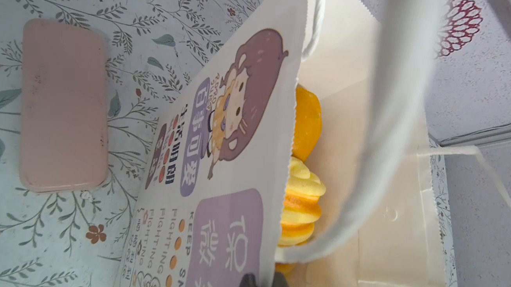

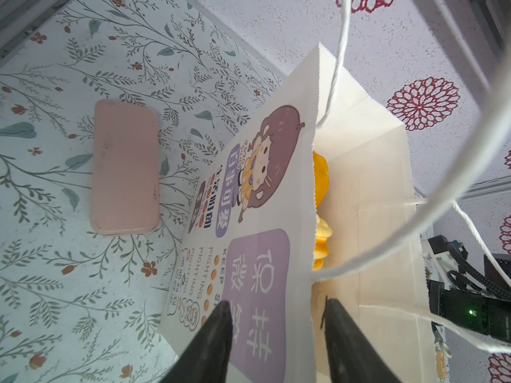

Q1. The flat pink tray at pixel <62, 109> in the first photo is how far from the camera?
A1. From the lens, the flat pink tray at pixel <62, 109> in the first photo is about 26.0 centimetres away.

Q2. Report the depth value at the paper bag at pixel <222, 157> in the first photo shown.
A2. The depth at the paper bag at pixel <222, 157> in the first photo shown is 14.4 centimetres.

